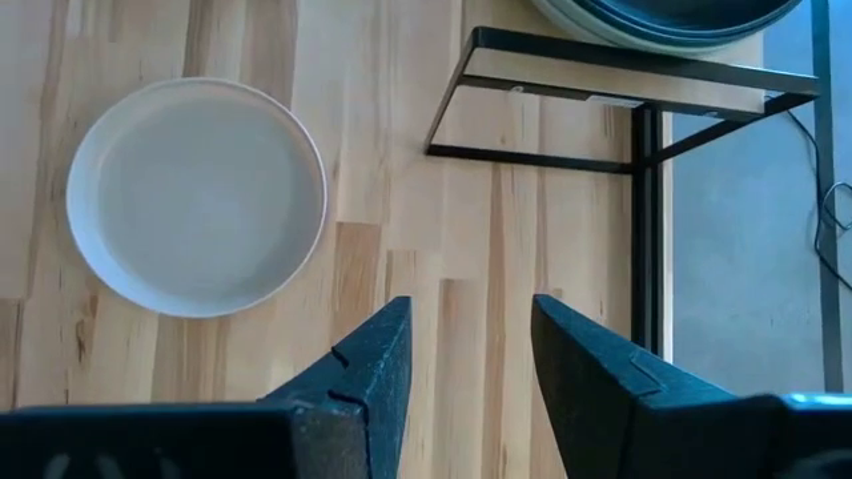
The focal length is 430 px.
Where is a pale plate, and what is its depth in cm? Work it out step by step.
Location: (200, 194)
Opposite edges: (108, 285), (285, 108)
Size in the image = √((285 - 108)² + (285 - 108)²) = 250 px
Physical size ≈ 19.0 cm
Distance from the camera = focal length × physical size / size in the image = 430 × 19.0 / 250 = 32.7 cm
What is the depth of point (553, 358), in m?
0.090
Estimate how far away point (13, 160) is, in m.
0.326
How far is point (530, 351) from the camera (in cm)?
38.6
